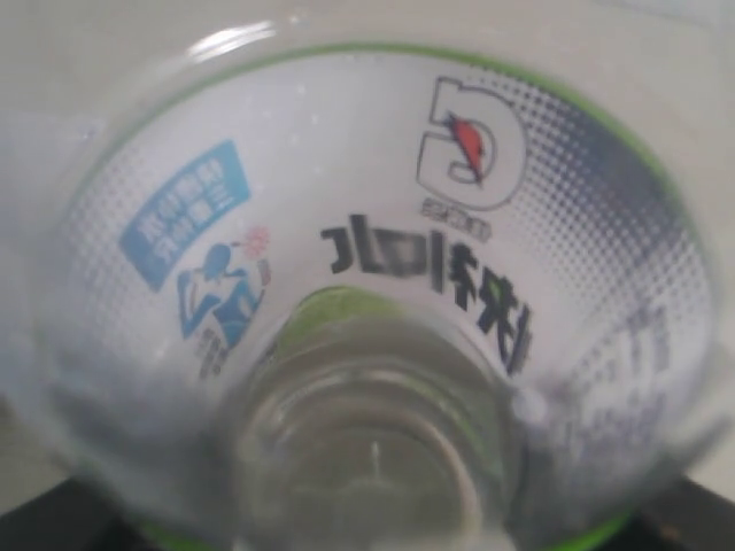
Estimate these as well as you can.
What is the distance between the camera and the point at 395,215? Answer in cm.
27cm.

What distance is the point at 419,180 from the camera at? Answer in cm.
28cm.

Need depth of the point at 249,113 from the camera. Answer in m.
0.30m.

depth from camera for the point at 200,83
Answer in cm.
31cm.

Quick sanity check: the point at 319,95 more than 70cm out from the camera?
No.

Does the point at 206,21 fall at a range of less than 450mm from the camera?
Yes.

